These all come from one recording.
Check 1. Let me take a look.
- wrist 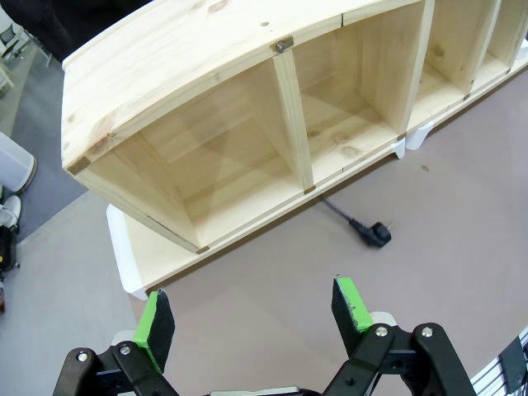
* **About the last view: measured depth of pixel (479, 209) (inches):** 17.2
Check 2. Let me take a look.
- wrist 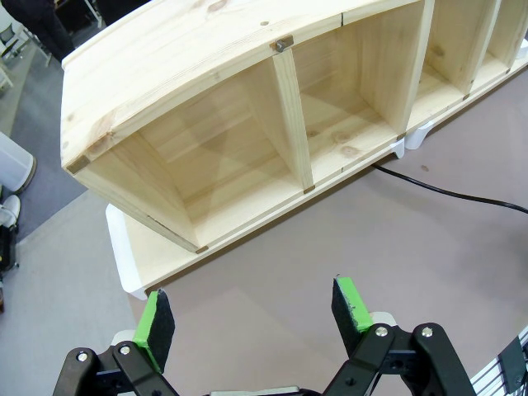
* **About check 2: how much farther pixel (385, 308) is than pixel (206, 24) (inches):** 6.8
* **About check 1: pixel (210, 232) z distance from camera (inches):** 18.2
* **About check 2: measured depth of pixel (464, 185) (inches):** 18.2
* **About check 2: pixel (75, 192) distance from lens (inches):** 59.0
